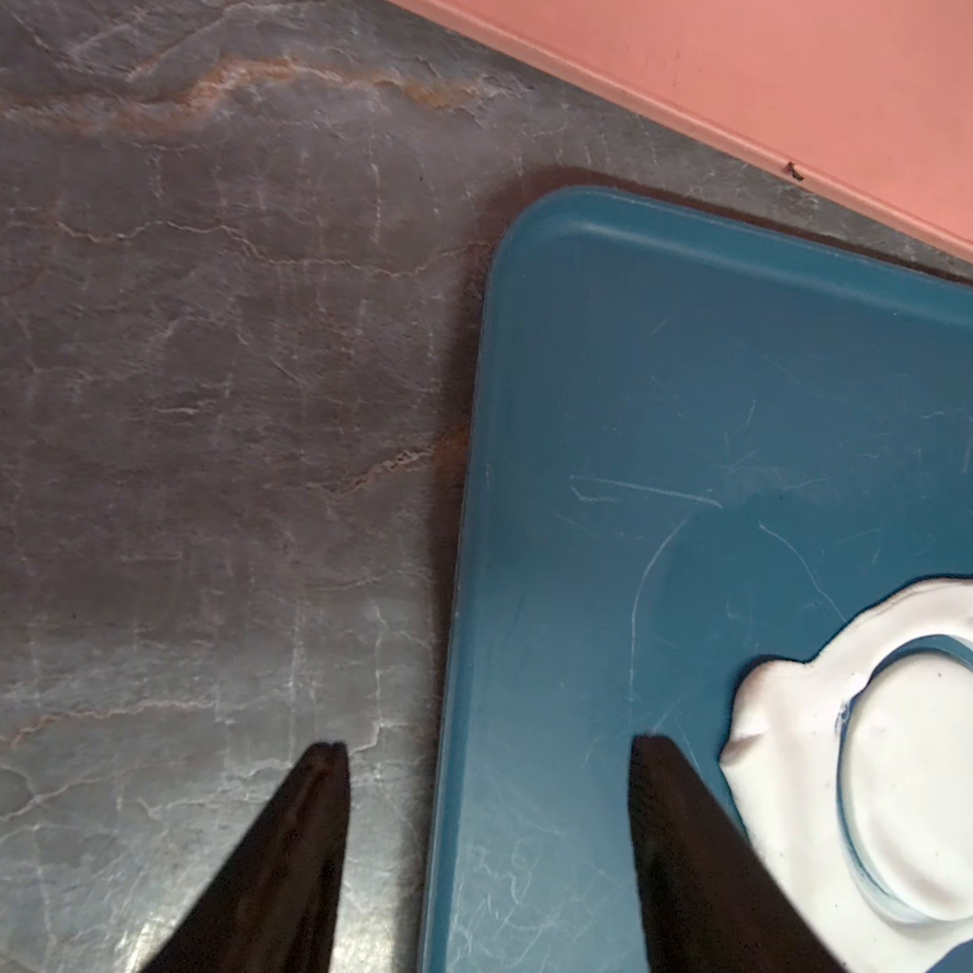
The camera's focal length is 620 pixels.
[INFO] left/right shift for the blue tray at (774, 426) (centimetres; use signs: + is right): +9.4
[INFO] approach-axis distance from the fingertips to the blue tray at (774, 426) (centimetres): 11.8
